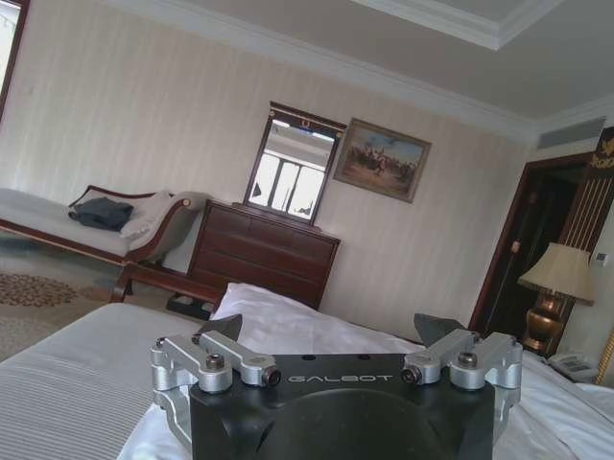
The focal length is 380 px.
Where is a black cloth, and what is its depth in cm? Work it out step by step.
Location: (103, 213)
Edges: (97, 227), (103, 198)
Apparent size = √((103 - 97)² + (227 - 198)²) = 30 px
Actual size ≈ 24.8 cm
Depth = focal length × actual size / apparent size = 380 × 24.8 / 30 = 314.1 cm
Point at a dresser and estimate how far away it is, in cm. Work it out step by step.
Location: (246, 244)
Edges: (197, 237), (327, 277)
Apparent size = √((327 - 197)² + (277 - 237)²) = 136 px
Actual size ≈ 113.5 cm
Depth = focal length × actual size / apparent size = 380 × 113.5 / 136 = 317.1 cm
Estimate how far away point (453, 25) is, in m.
2.56
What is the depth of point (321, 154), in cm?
354.1
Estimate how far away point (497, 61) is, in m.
2.76
